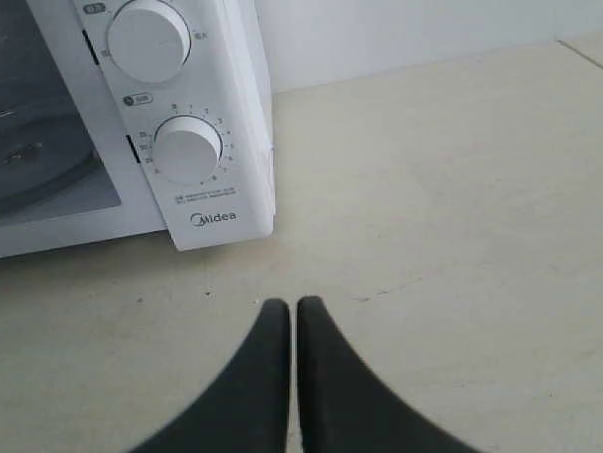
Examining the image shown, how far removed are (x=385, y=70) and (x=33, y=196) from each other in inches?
18.05

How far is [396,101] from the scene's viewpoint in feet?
1.94

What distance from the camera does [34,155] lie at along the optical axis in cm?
41.0

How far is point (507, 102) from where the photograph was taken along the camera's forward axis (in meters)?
0.54

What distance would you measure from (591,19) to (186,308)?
2.077 ft

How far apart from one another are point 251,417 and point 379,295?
29.3 cm

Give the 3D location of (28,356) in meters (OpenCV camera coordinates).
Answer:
(-0.201, 0.095, 0.364)

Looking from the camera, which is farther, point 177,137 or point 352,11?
point 352,11

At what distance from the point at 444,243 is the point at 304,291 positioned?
11.7 cm

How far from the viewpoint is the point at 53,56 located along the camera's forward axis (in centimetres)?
29.9

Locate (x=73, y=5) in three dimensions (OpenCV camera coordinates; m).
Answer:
(-0.131, -0.127, 0.276)

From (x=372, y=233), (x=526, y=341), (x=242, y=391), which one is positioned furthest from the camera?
(x=372, y=233)

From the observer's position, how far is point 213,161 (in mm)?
331

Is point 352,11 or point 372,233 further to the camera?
point 352,11

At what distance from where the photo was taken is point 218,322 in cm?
35.9

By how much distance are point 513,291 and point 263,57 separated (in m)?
0.38

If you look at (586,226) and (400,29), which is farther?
(400,29)

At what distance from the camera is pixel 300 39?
61.8 cm

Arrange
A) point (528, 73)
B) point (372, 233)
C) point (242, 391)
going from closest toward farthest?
point (242, 391)
point (372, 233)
point (528, 73)

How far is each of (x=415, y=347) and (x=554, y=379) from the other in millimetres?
78

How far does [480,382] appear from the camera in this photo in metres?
0.29

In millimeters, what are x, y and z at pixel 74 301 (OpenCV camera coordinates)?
(-185, 61, 401)

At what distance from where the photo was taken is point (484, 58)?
25.41 inches
